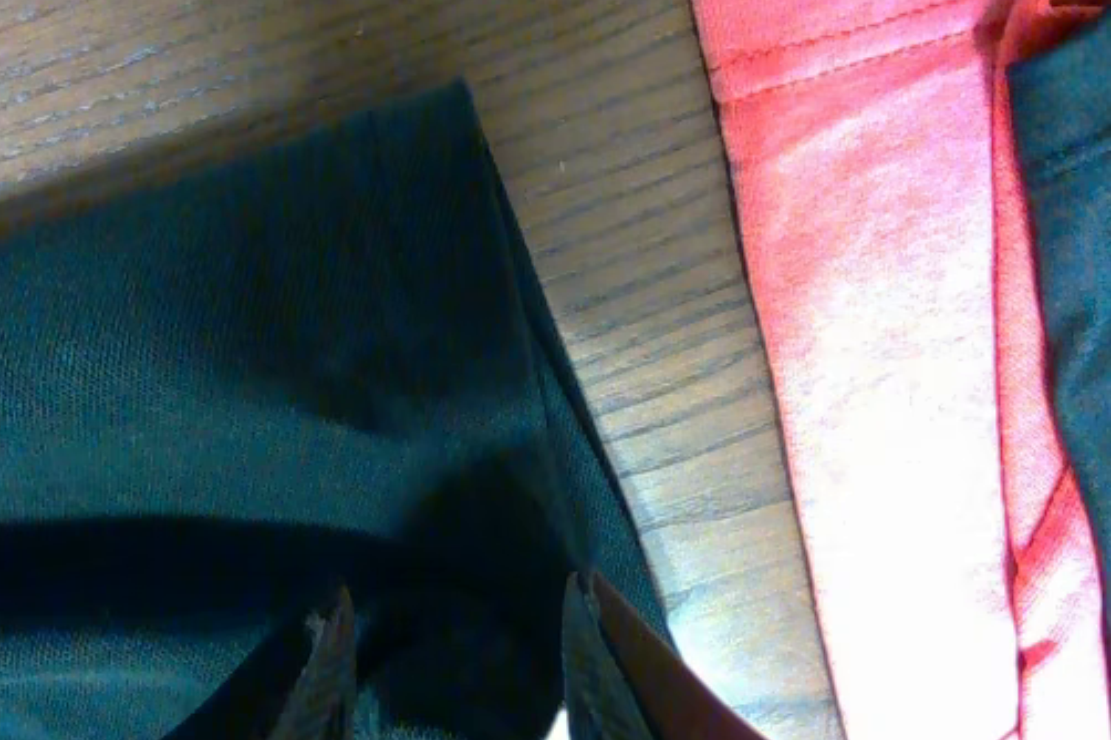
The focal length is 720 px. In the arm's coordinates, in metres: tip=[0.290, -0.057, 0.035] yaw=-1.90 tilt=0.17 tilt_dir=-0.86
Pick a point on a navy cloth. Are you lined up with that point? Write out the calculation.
Navy cloth: at (211, 408)
Spot straight below the gripper: (435, 492)
Offset right in the image ≈ -0.039 m
Offset up in the image ≈ 0.018 m
Image right, in the arm's axes = (cos(yaw), sin(yaw)) = (cos(-1.90), sin(-1.90)) = (-0.323, -0.946)
Image up, in the arm's axes = (-sin(yaw), cos(yaw)) = (0.946, -0.323)
Move = offset right · image right + offset up · image up = -0.039 · (-0.323, -0.946) + 0.018 · (0.946, -0.323) = (0.030, 0.031) m
New position = tip + move = (0.290, -0.057) + (0.030, 0.031) = (0.320, -0.026) m
Distance to move = √(0.030² + 0.031²) = 0.043 m
Lined up (within 0.02 m)? 0.043 ≥ 0.02, so no
